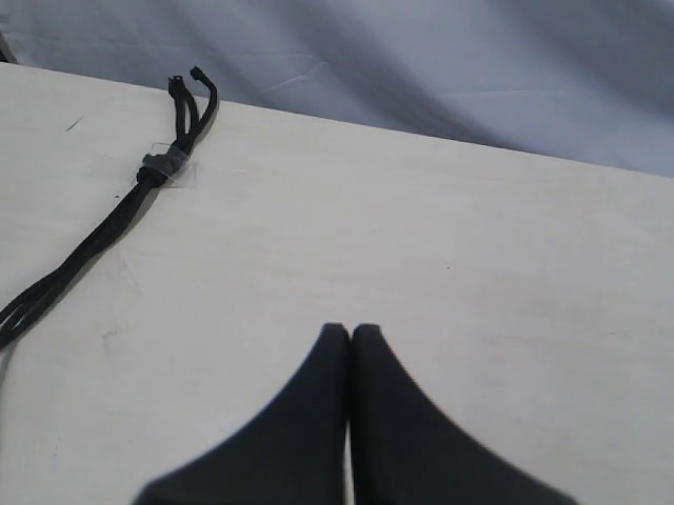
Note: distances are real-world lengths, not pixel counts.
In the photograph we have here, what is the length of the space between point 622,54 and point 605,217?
306 millimetres

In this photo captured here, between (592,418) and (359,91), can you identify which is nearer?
(592,418)

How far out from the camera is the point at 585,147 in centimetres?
74.0

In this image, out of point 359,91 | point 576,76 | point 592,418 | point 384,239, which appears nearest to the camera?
point 592,418

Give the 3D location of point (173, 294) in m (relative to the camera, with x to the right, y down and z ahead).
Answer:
(-0.127, 0.048, 0.406)

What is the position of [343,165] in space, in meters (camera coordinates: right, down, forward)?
(0.007, -0.062, 0.487)

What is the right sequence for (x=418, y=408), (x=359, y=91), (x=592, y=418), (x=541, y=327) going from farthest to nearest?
(x=359, y=91), (x=541, y=327), (x=592, y=418), (x=418, y=408)

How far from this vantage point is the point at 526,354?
14.96 inches

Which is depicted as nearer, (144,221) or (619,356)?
(619,356)

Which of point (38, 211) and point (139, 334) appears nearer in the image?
point (139, 334)

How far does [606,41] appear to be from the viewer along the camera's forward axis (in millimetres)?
639

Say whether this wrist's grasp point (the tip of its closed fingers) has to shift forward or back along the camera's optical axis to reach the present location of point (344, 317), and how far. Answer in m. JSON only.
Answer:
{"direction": "forward", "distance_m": 0.275}

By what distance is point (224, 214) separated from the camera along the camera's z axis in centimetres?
45.3

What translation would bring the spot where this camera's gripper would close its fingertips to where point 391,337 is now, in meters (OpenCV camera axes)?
(0.039, 0.045, 0.266)

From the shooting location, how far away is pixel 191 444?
34.0 cm

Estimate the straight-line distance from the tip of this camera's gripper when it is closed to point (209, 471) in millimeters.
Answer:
62

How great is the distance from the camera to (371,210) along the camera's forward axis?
45.6 cm

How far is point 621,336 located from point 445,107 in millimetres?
462

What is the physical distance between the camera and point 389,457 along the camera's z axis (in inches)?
2.60

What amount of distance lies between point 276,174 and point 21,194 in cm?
22.4

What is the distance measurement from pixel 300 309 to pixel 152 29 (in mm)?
596

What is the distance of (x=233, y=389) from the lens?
0.36 meters

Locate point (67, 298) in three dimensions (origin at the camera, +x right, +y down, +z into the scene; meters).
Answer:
(-0.206, 0.051, 0.402)

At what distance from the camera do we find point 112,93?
0.54 metres

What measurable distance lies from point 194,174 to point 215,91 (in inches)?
4.35

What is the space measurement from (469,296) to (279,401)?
0.34 meters

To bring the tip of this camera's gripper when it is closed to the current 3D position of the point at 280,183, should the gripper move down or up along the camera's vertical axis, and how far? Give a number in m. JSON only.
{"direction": "up", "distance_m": 0.078}
